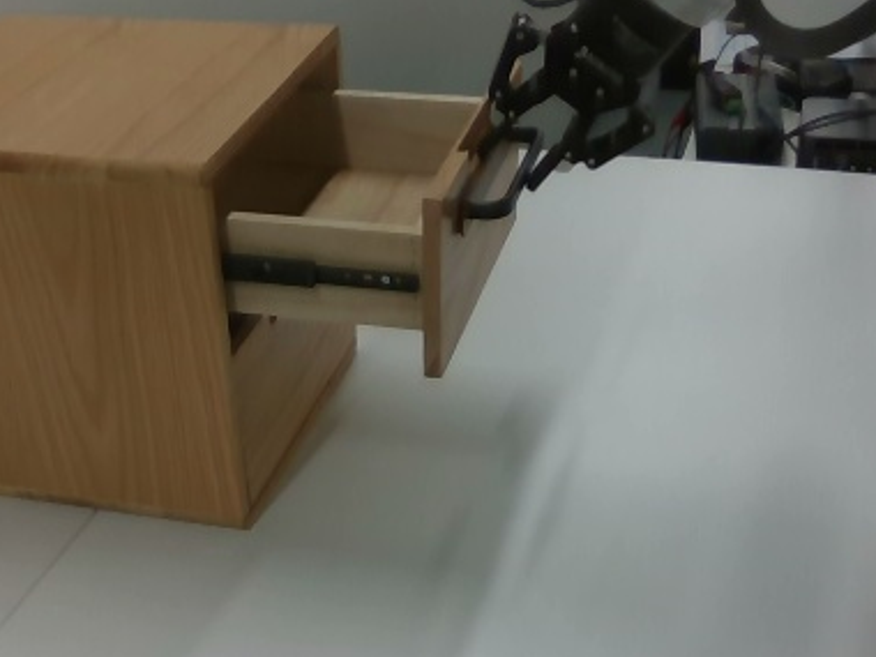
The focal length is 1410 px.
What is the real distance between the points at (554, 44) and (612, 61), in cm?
5.0
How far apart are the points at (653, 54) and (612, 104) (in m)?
0.060
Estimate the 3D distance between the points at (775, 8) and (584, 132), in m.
0.234
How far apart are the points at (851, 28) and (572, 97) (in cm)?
25.3
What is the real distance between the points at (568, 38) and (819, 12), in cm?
23.0
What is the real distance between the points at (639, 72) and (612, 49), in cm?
3.0
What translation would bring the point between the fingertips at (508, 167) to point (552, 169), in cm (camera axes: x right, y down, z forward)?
3.3, 0.6, -1.7
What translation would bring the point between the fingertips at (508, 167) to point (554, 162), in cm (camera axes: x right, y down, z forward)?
3.4, 0.2, -2.1
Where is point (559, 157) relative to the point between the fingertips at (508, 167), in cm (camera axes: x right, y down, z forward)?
3.7, -0.1, -2.4
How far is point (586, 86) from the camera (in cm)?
106.8
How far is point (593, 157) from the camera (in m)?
1.106
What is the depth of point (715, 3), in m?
0.989
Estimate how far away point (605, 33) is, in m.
1.017
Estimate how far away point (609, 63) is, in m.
1.027
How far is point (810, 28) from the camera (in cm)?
86.5
